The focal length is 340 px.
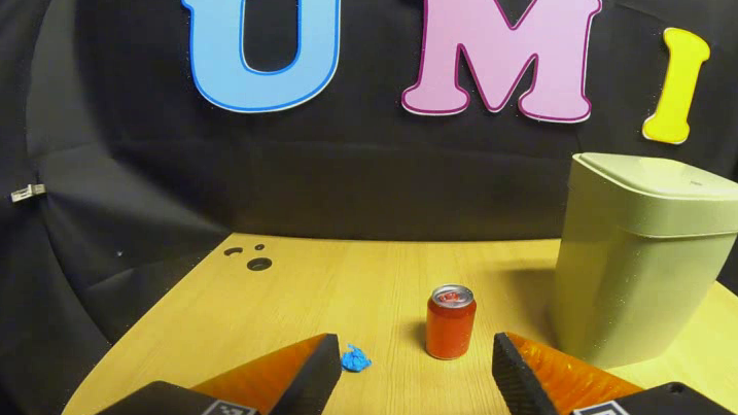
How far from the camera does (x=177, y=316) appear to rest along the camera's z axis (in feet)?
1.579

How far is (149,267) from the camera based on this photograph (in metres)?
0.688

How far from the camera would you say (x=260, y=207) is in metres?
0.692

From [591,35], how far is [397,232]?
1.953 feet

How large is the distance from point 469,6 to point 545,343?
61.8cm

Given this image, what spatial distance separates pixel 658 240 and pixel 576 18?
0.474 metres

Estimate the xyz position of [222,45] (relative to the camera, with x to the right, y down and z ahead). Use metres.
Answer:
(-0.282, -0.329, 0.499)

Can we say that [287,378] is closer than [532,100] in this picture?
Yes

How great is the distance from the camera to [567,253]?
1.278 ft

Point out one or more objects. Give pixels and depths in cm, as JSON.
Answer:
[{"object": "small blue crumpled paper", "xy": [356, 359], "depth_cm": 38.4}, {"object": "red pop can", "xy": [451, 321], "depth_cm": 36.4}, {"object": "pale green bin", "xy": [636, 254], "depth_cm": 22.4}]

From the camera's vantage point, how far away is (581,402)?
0.248 ft

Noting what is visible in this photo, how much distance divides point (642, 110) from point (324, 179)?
2.190ft

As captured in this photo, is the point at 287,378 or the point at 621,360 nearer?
the point at 287,378

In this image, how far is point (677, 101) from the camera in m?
0.421

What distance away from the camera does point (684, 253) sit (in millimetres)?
201

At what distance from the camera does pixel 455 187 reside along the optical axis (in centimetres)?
62.2

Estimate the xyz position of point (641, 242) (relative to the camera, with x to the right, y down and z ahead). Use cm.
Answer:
(23.7, 4.0, 21.6)

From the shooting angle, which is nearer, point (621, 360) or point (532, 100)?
point (621, 360)
